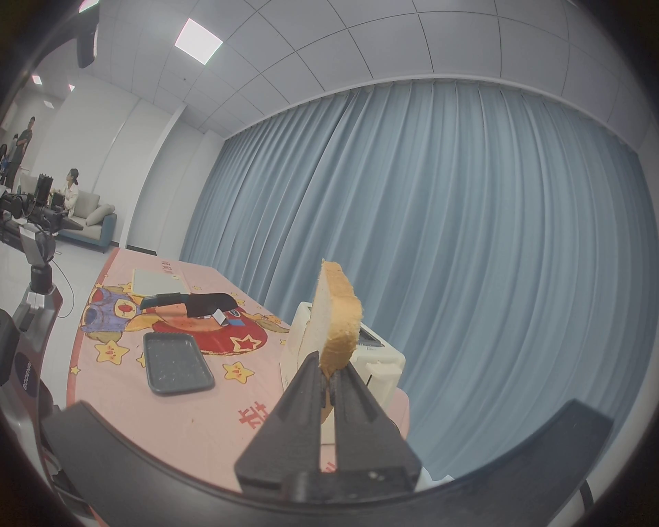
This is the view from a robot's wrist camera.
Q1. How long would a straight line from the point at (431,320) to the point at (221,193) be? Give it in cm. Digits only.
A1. 304.4

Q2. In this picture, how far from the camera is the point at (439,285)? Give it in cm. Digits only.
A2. 82.7

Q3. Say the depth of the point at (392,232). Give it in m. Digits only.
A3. 1.002

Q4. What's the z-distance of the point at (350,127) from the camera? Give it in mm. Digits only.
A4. 1351

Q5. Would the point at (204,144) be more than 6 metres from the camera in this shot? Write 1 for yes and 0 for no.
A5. 0

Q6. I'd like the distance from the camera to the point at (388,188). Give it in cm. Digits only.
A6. 105.0

